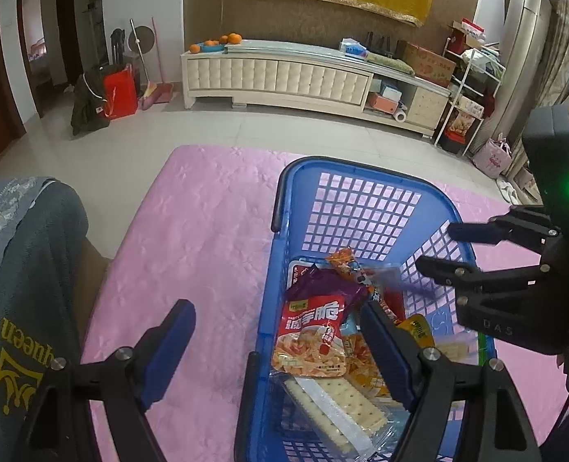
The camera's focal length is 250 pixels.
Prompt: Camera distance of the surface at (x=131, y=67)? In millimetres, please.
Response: 1161 millimetres

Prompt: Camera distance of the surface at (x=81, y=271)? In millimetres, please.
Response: 448 millimetres

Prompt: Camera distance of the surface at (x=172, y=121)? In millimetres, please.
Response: 1273 millimetres

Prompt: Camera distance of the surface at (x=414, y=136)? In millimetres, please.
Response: 1489 millimetres

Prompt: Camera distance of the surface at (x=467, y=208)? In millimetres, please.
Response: 394 millimetres

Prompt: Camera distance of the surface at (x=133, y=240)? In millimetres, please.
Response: 269 millimetres

